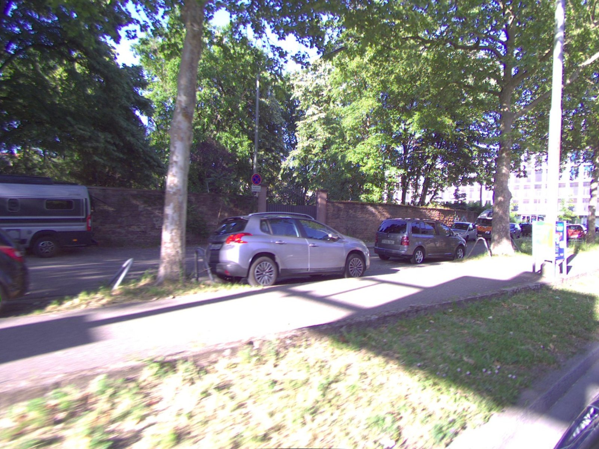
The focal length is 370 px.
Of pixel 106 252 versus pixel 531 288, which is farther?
pixel 106 252

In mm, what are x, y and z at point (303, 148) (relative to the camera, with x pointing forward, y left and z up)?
(40506, -482, 7959)

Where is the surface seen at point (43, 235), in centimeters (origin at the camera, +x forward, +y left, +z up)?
(1293, 887, -37)

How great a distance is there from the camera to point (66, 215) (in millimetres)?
13248

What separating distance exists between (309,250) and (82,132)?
13718mm

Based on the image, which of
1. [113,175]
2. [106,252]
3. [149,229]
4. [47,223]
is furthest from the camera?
[113,175]

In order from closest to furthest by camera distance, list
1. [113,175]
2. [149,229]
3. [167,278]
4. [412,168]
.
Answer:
[167,278]
[149,229]
[113,175]
[412,168]

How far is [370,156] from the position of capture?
2662cm

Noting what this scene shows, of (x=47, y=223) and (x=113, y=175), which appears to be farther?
(x=113, y=175)

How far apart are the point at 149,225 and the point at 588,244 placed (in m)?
22.1

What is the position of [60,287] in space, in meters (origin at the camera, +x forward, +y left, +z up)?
(7.50, 4.80, -1.22)

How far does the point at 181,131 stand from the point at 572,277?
8.59 meters

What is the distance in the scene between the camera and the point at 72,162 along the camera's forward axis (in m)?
24.5

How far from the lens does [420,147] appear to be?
3268cm

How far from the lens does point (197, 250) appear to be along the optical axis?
24.3 feet

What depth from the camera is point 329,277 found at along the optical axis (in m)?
9.55

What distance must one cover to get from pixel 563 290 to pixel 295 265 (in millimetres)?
5175

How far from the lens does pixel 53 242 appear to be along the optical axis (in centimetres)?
1306

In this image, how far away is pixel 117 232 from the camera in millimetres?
16505

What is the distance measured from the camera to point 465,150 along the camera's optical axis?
96.3 feet

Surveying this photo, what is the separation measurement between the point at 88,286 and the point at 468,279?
25.2 ft

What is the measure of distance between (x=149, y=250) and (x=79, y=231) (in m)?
2.98

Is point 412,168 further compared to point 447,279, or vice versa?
point 412,168
